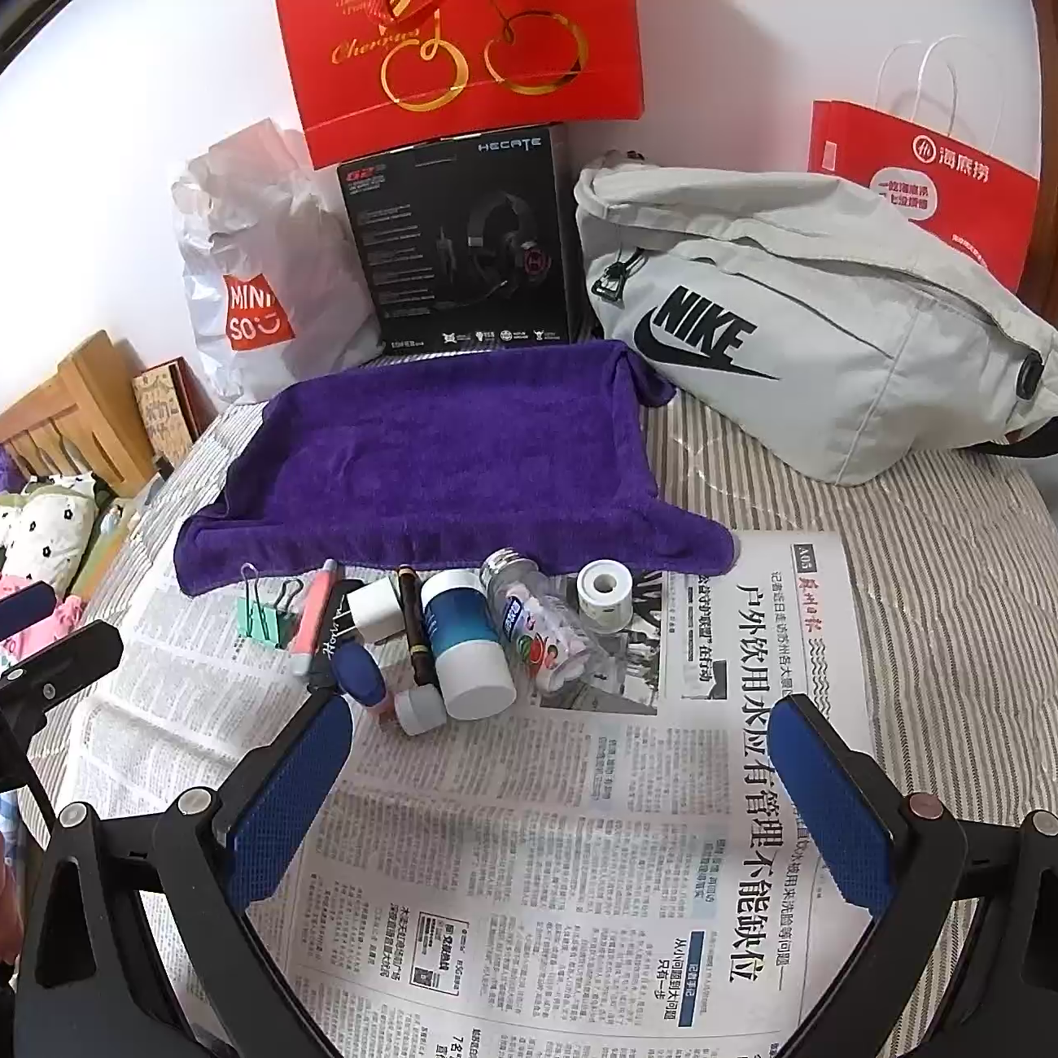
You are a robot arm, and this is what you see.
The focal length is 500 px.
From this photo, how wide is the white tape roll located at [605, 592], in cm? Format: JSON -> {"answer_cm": 2.8}
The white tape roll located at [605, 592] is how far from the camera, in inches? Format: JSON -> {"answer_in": 10.5}
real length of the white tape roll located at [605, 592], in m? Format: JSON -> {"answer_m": 0.041}
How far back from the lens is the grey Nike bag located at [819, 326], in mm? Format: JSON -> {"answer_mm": 262}
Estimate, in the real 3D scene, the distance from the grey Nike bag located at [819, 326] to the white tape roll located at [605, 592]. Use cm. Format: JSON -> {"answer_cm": 21.5}
